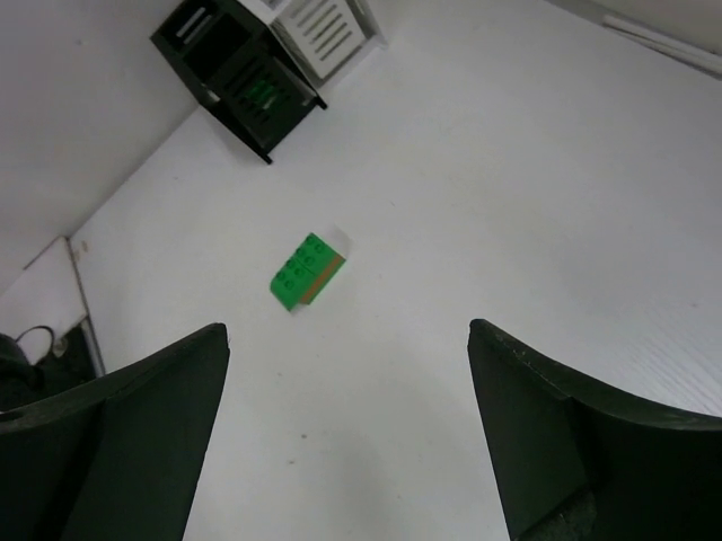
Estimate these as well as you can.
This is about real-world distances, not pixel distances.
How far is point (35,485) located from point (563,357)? 36.3 cm.
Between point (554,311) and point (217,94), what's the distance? 40.9 cm.
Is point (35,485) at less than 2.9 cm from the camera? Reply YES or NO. NO.
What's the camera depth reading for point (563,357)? 35.8 cm.
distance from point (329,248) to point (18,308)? 60.2 cm.
